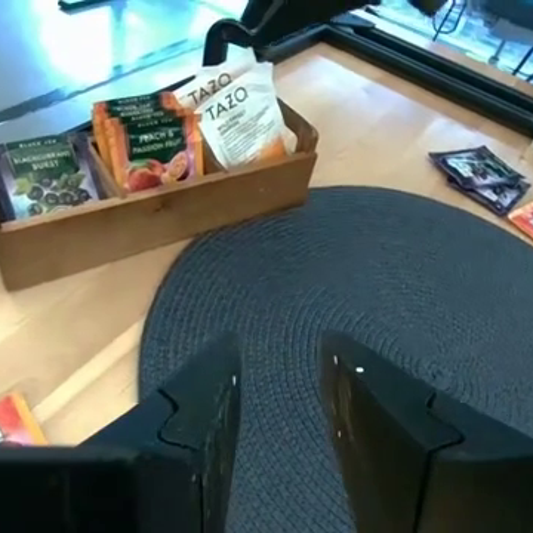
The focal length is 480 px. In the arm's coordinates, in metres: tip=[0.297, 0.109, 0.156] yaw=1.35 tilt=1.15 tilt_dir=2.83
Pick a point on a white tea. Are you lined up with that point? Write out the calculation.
White tea: pixel (236, 110)
Where the gripper would land if lowered vertically: below the image
Gap right in the image ≈ 0.002 m
Gap up in the image ≈ 0.281 m
Image right, in the arm's axes = (cos(yaw), sin(yaw)) = (cos(1.35), sin(1.35)) = (0.219, 0.976)
Image up, in the arm's axes = (-sin(yaw), cos(yaw)) = (-0.976, 0.219)
Move = gap right × image right + gap up × image up = 0.002 × (0.219, 0.976) + 0.281 × (-0.976, 0.219) = (-0.274, 0.063) m
New position = tip + move = (0.297, 0.109) + (-0.274, 0.063) = (0.023, 0.172) m
Length of the move = √((-0.274)² + 0.063²) = 0.281 m
Lined up (within 0.02 m)? 0.281 ≥ 0.02, so no
